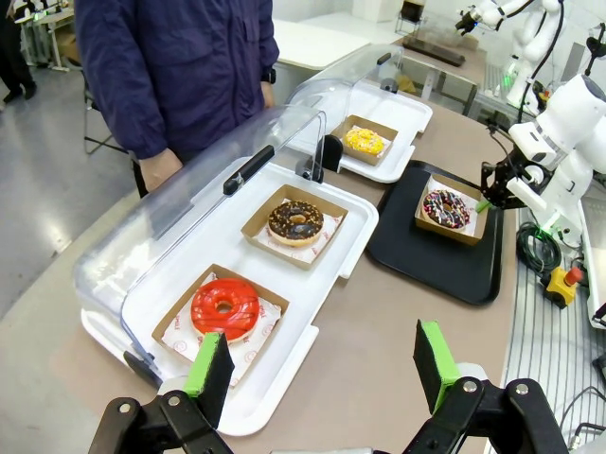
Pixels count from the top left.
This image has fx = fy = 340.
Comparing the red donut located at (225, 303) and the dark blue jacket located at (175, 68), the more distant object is the dark blue jacket.
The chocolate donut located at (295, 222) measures 90 mm across.
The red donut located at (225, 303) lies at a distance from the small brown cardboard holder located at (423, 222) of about 377 mm.
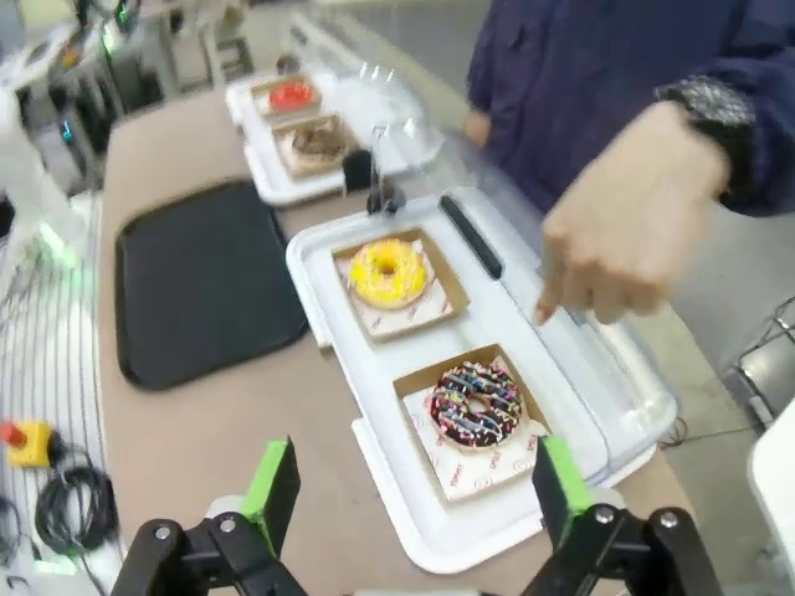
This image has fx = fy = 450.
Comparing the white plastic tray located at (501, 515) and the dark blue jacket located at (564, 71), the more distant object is the dark blue jacket.
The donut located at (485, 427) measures 93 mm across.
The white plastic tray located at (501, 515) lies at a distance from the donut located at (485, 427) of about 92 mm.
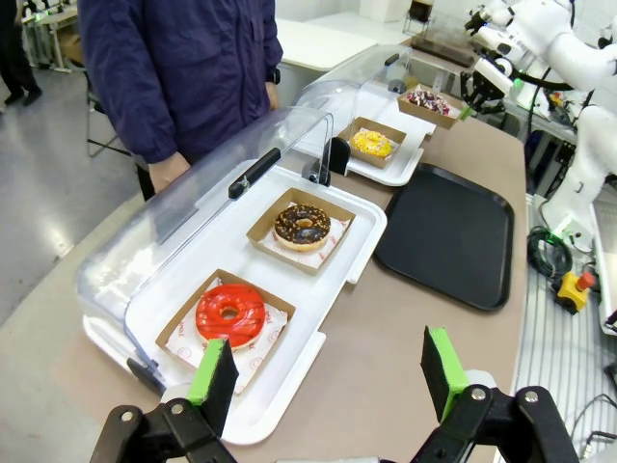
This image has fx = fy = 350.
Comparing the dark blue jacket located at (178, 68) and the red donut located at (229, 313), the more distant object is the dark blue jacket.
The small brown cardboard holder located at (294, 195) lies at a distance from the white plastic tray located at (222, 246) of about 163 mm.
